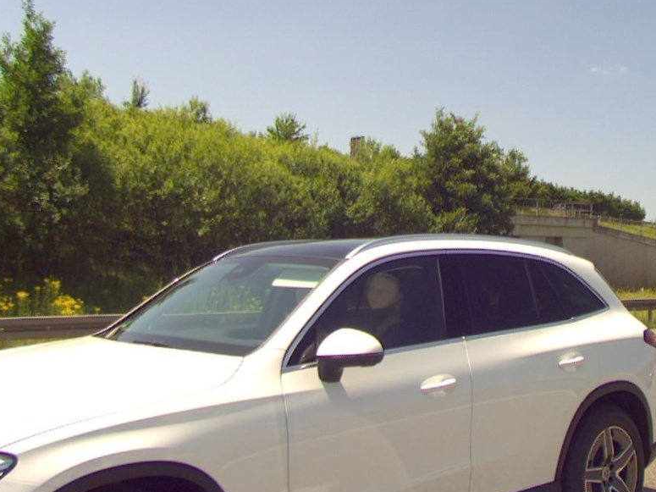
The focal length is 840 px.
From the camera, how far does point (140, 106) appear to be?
110 feet

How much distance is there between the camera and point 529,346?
428 cm

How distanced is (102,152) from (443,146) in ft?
45.2

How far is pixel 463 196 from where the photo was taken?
31227 mm

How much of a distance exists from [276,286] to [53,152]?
1801 centimetres

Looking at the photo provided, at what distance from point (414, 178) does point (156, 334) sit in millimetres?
25275

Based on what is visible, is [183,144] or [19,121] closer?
[19,121]

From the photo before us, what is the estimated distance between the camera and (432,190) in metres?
31.4

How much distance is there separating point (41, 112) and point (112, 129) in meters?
4.25

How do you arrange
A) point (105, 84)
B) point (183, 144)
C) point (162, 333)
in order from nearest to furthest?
point (162, 333) → point (183, 144) → point (105, 84)

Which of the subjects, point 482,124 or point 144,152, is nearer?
point 144,152

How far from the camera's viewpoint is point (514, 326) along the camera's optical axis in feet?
13.7

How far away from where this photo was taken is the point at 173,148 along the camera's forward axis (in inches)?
968

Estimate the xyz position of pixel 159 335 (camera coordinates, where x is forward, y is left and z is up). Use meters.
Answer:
(4.56, 0.90, -0.46)

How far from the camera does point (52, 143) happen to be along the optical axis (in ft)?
71.5

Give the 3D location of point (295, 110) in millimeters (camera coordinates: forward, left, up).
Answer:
(74869, 2740, 11506)

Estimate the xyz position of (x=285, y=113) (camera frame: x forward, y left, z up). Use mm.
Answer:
(74806, 3637, 11279)

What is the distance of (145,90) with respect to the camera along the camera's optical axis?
3441 cm

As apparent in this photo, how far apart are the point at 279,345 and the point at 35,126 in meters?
19.8

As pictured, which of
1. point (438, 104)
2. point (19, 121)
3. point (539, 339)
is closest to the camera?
point (539, 339)

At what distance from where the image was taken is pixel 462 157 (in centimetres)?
3180

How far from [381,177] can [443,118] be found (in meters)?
5.44

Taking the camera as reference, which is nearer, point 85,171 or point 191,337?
point 191,337
